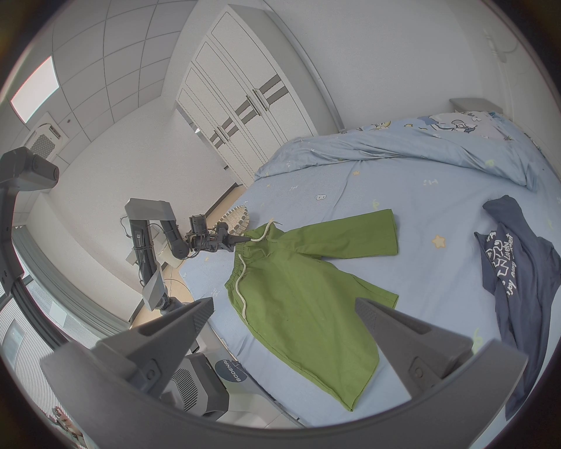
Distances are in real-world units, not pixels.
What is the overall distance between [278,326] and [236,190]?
3787 millimetres

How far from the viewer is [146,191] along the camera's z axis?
2.399 meters

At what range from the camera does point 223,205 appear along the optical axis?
11.231 ft

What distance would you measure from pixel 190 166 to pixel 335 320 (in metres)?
3.753

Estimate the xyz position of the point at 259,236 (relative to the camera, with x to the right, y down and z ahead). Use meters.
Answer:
(-0.070, 0.039, 0.530)

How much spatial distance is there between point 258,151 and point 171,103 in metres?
2.901

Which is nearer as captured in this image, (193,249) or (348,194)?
(193,249)

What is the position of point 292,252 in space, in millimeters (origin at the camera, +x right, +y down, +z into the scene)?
(35, 72, 400)

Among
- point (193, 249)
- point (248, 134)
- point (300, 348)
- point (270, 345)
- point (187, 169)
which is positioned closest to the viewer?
point (300, 348)

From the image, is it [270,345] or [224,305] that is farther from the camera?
[224,305]

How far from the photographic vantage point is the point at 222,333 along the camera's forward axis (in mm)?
392

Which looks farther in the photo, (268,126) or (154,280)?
(268,126)

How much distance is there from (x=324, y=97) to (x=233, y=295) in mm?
1851

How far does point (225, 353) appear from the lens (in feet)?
1.047

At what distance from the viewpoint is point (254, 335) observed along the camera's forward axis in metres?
0.335

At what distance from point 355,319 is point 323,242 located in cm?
21.3

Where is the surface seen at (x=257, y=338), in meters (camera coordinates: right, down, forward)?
(-0.056, 0.284, 0.325)

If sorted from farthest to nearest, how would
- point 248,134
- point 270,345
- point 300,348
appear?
point 248,134
point 270,345
point 300,348

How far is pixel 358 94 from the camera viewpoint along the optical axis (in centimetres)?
108.2

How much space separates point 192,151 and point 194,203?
1177 millimetres

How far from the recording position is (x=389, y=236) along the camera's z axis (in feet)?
1.045

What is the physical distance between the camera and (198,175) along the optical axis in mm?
3138

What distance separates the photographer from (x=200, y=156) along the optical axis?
10.192ft
